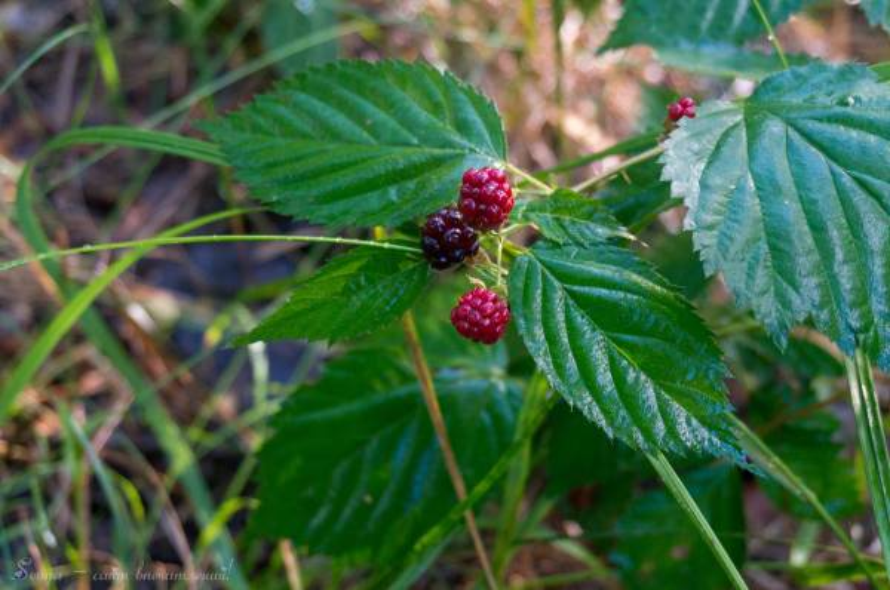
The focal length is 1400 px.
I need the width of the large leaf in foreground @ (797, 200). 46mm
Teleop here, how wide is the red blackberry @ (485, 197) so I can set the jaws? 14mm
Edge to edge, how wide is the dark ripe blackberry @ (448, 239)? 13mm
